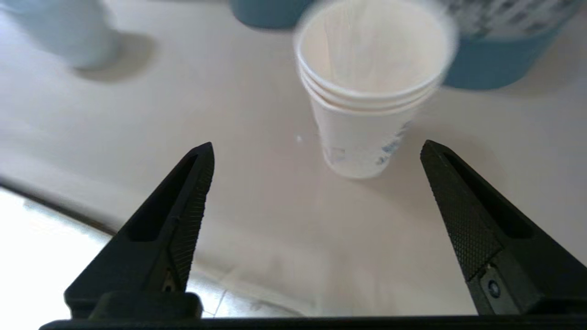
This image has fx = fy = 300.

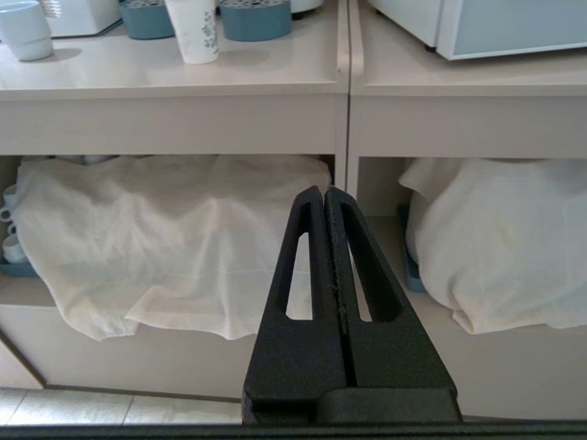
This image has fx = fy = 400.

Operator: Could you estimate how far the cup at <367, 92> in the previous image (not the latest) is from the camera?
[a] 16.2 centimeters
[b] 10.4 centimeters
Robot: a
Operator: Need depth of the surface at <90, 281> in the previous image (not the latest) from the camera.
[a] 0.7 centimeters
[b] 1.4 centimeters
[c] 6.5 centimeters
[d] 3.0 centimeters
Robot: c
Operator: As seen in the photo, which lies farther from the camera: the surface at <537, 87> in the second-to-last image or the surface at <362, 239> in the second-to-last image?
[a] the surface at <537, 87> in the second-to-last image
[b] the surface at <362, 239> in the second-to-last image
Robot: a
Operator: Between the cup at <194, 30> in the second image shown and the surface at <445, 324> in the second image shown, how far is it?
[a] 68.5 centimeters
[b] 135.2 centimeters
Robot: a
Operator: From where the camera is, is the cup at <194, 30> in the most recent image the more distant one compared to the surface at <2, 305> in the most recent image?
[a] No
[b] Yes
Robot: a
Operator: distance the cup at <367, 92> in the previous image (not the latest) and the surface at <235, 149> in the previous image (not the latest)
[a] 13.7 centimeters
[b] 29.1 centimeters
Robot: a
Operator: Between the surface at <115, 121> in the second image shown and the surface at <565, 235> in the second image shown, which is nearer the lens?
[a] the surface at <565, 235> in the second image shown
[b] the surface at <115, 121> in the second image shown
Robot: b
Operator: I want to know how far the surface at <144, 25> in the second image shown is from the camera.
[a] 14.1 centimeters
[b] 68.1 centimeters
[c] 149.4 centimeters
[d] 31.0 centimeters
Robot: b
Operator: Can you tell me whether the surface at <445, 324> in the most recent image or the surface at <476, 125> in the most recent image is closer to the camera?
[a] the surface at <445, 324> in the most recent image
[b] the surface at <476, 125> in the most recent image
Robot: b
